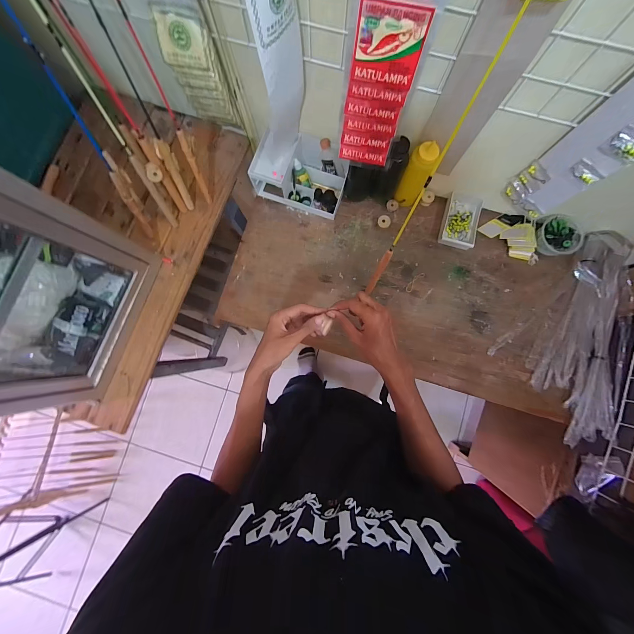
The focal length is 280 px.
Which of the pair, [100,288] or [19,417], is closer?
[100,288]

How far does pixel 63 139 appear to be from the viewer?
2.309 ft

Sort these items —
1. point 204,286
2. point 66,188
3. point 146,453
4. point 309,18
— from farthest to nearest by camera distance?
1. point 146,453
2. point 204,286
3. point 66,188
4. point 309,18

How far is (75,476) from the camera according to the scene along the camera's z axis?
1.318 meters

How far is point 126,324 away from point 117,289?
81mm

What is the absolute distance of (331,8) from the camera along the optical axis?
0.420 metres

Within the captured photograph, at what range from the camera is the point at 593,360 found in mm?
659

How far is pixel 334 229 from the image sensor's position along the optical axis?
0.757 m

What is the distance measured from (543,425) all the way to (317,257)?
831 mm

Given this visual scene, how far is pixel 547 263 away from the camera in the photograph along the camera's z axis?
71.9cm

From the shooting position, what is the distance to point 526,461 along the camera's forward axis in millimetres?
881

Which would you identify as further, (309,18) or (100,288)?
(100,288)

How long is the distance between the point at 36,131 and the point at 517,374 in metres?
1.297

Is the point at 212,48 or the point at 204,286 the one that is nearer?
the point at 212,48

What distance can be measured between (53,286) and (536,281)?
43.86 inches

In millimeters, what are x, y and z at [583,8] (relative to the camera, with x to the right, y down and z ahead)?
(327, -377, 341)

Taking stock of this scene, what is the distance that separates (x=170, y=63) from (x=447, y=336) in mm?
835

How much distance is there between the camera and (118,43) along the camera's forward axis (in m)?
0.533

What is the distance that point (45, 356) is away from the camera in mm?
536

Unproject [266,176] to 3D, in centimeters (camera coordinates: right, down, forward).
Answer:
(-12.7, -35.1, 69.5)

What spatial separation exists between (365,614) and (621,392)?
831 mm

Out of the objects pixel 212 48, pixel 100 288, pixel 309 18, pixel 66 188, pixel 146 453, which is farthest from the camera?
pixel 146 453

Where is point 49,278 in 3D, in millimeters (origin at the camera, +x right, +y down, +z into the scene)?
(-534, -77, 554)
